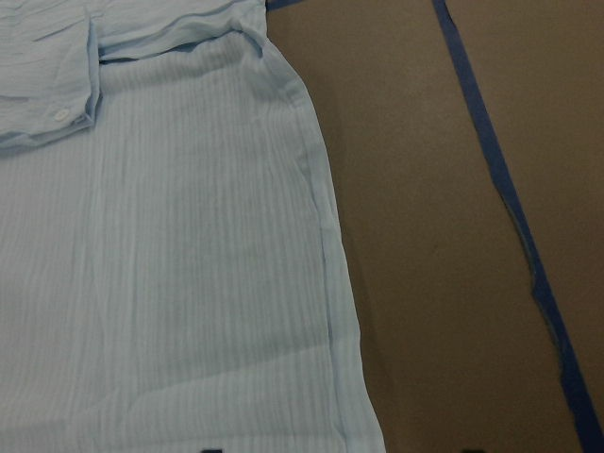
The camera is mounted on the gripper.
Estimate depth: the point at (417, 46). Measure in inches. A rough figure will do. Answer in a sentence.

The camera is 11 inches from the point at (417, 46).

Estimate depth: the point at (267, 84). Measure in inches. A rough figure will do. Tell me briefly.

12 inches from the camera.

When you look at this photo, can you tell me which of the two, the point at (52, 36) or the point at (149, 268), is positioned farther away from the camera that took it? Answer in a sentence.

The farther one is the point at (52, 36).

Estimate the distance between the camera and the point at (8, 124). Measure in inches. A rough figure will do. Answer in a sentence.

It's 14 inches away.

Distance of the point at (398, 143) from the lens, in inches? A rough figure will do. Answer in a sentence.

The point at (398, 143) sits about 10 inches away.

